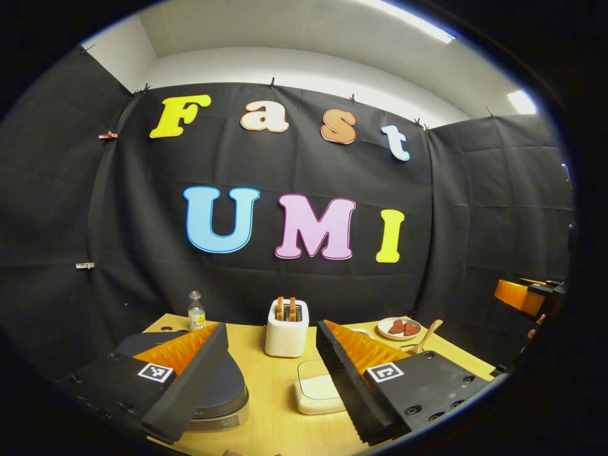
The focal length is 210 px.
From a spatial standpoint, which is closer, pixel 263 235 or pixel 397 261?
pixel 263 235

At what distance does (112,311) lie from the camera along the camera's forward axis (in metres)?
0.539

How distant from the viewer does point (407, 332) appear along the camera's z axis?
65.6 cm

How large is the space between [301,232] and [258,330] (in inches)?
19.60

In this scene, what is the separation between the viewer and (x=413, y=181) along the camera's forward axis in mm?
1021

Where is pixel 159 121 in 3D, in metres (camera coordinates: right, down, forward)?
(-0.713, -0.650, 0.709)

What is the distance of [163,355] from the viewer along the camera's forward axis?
66 millimetres

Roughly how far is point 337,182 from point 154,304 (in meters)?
1.077

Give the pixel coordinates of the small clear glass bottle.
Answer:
(196,312)

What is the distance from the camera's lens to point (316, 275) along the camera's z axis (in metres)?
0.868

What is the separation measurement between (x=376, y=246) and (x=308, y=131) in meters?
0.722

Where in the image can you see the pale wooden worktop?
[272,405]

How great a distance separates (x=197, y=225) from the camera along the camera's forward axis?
0.766m

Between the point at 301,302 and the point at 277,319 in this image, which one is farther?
the point at 301,302

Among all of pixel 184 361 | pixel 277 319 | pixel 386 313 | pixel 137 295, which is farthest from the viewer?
pixel 386 313

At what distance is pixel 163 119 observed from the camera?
714 millimetres

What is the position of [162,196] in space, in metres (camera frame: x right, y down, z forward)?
(-0.623, -0.166, 0.732)

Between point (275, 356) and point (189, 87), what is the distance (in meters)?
1.526

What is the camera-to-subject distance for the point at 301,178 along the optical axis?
883mm
